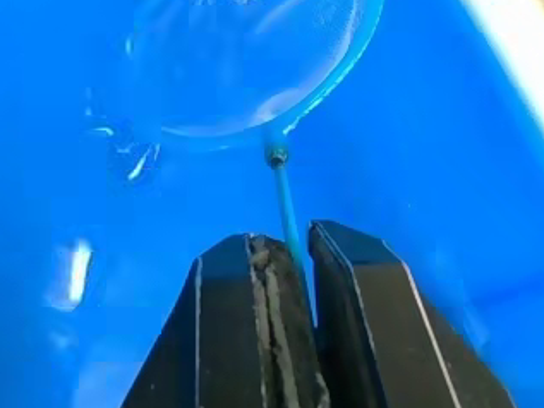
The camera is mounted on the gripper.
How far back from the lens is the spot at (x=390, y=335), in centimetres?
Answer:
6.6
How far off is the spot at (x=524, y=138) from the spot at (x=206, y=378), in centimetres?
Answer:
14.8
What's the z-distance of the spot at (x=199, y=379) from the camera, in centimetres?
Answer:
6.2
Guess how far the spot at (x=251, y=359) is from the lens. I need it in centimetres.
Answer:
6.4
